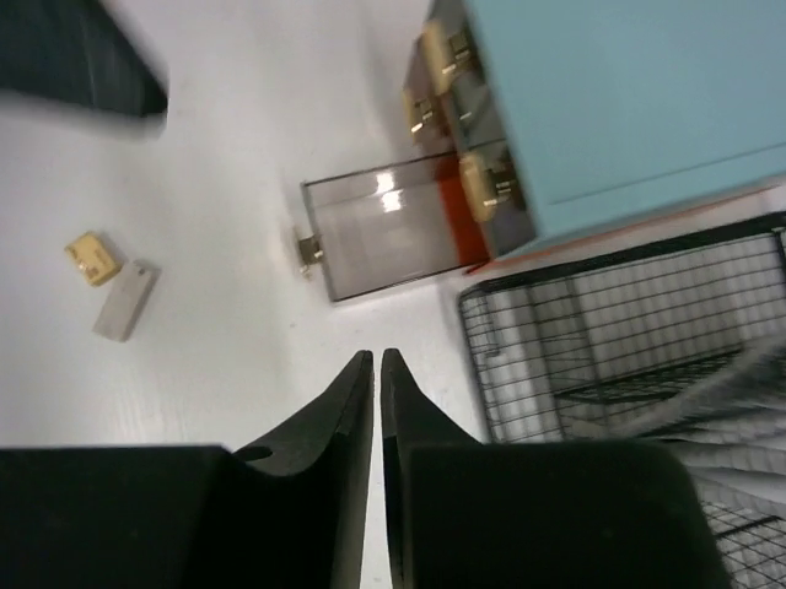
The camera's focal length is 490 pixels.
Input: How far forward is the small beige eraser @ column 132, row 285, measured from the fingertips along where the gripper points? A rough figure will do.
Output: ~0.15 m.
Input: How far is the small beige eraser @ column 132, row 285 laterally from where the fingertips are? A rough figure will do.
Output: Left 0.18 m.
